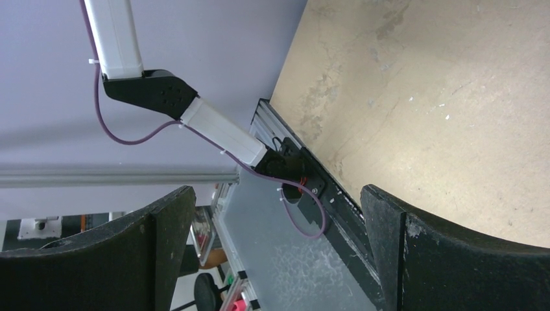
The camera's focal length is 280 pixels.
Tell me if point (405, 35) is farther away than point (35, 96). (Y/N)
N
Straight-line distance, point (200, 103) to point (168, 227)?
Approximately 40.8 cm
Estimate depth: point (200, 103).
Approximately 49.1 cm
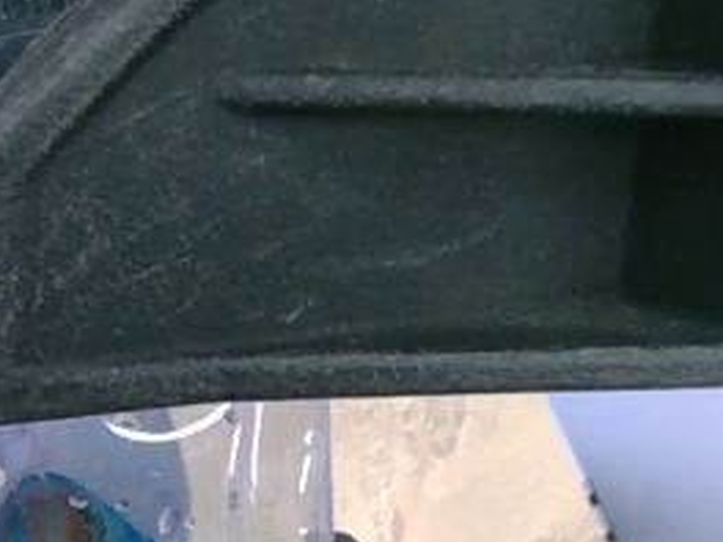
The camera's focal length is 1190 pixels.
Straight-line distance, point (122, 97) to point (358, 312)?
Approximately 2.7 cm
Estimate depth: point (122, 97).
Approximately 8.5 cm
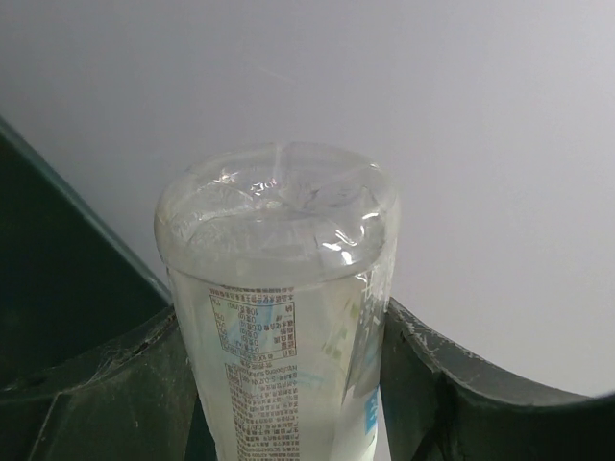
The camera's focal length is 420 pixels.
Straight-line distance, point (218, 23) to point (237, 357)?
Approximately 21.3 cm
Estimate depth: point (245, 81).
Approximately 26.9 cm
